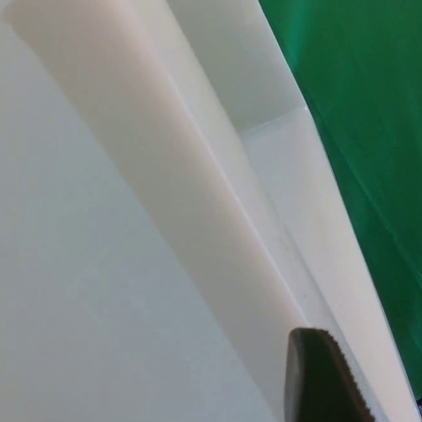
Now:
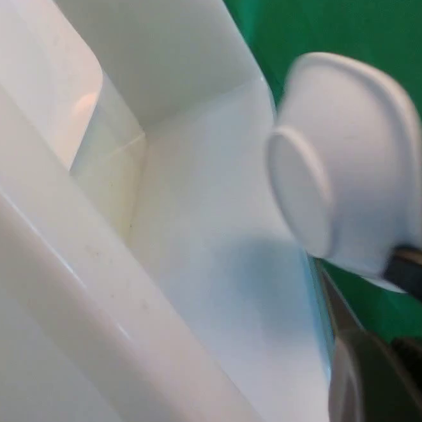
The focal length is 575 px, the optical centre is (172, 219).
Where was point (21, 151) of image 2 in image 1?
[210, 131]
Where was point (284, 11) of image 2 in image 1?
[330, 44]
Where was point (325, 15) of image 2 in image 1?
[370, 50]
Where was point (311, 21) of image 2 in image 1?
[356, 55]
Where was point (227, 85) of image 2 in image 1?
[272, 114]
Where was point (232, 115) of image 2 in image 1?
[278, 144]
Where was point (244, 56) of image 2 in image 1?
[290, 86]
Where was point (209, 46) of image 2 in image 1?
[257, 74]
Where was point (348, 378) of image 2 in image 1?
on the gripper
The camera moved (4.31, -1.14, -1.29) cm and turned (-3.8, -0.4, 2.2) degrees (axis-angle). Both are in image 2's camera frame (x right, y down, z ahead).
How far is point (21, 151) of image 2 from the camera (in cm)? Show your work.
Same point in image 1: (210, 131)
Lens distortion: small
With the camera's turn undone = (210, 131) rotated by (3.8, 0.4, -2.2) degrees = (210, 90)
Parallax in x = 210 - 21 = 189 px
Pixels from centre = 210 - 172 = 38 px
Depth = (focal length * move right - pixels from centre * move ahead) / parallax = (575 * 4.31 - 38 * (-1.29)) / 189 = (2478.25 - (-49.02)) / 189 = 2527.27 / 189 = 13.4 cm
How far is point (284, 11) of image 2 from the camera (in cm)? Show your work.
Same point in image 1: (330, 44)
Lens distortion: small
With the camera's turn undone = (330, 44) rotated by (3.8, 0.4, -2.2) degrees = (330, -5)
Parallax in x = 330 - 284 = 46 px
Pixels from centre = 330 - 172 = 158 px
Depth = (focal length * move right - pixels from centre * move ahead) / parallax = (575 * 4.31 - 158 * (-1.29)) / 46 = (2478.25 - (-203.82)) / 46 = 2682.07 / 46 = 58.3 cm
